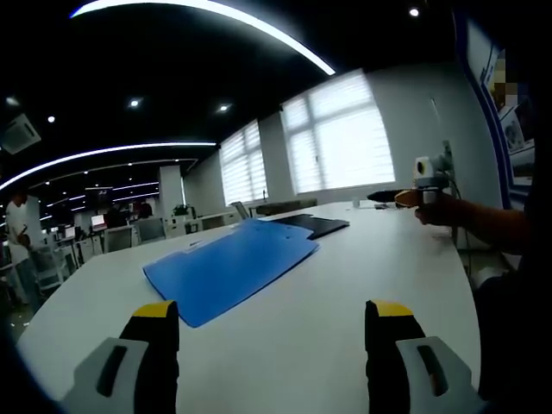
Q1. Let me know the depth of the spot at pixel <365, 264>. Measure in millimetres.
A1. Roughly 269 millimetres.

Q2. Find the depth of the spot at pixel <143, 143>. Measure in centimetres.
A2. The depth is 308.6 centimetres.

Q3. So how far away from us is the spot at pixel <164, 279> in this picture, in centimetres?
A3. Depth: 26.5 centimetres.

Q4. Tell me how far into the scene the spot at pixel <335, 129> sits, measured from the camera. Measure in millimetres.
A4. The depth is 2365 millimetres.

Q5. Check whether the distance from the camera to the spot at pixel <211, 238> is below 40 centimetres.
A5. no

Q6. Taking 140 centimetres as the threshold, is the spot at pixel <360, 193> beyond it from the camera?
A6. yes

